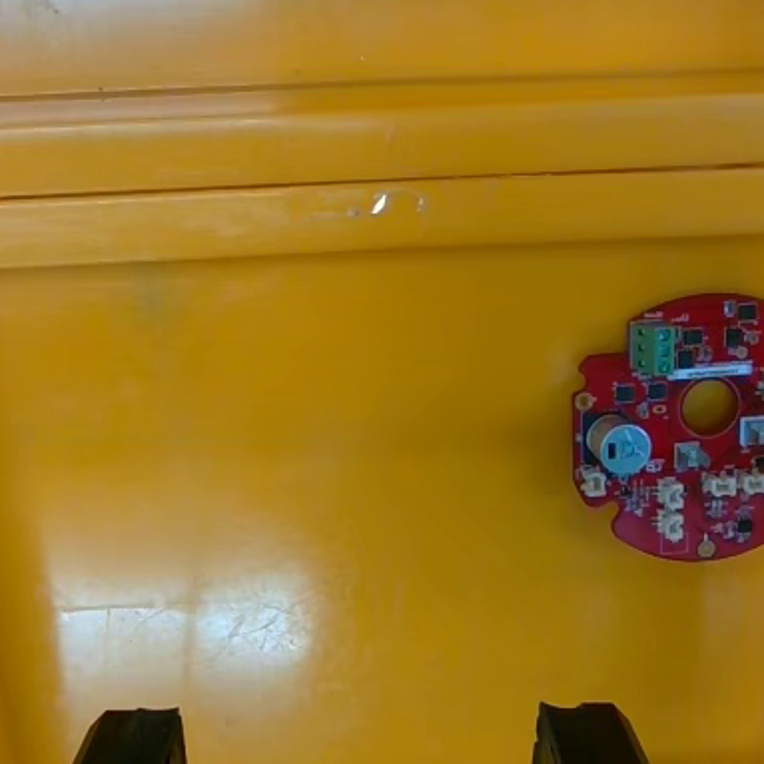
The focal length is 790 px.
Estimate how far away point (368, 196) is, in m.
0.172
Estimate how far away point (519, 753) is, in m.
0.313
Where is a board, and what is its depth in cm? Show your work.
Position in the image: (707, 425)
Edge pixels: (709, 294), (709, 559)
Apparent span = 559 − 294 = 265 px
Physical span ≈ 9.0 cm
Distance = focal length × physical span ÷ apparent span = 790 × 9.0 ÷ 265 = 26.8 cm
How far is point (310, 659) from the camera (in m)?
0.292
